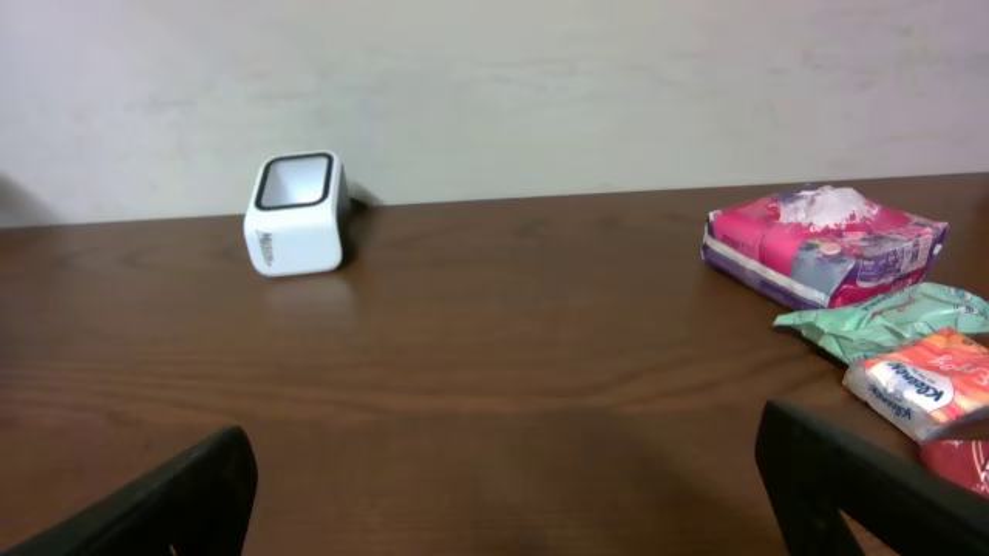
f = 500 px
**Question:** how far is the hand from the orange tissue packet at (927, 379) at the finger tips
Answer in a sentence.
**Answer:** The straight-line distance between the gripper tips and the orange tissue packet at (927, 379) is 308 mm.

**Question:** Is the teal packet at (881, 315) inside 600 mm of the manipulator's finger tips?
**Answer:** Yep.

